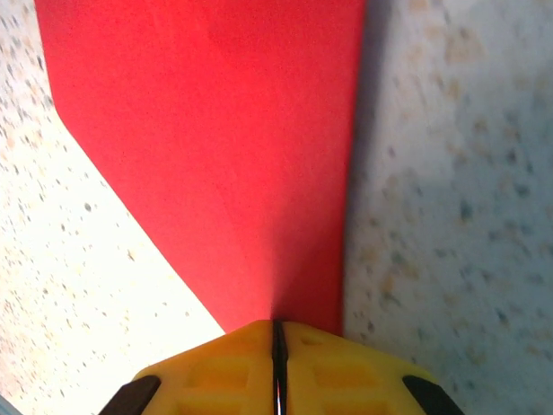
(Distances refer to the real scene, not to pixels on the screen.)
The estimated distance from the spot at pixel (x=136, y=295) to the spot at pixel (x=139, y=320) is 1.1 centimeters.
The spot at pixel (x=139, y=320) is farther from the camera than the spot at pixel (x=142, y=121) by 3.8 centimeters.
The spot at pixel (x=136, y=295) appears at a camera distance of 12.4 centimeters.
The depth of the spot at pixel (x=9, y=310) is 19.8 centimeters.
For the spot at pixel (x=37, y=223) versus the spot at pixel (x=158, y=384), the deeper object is the spot at pixel (x=37, y=223).
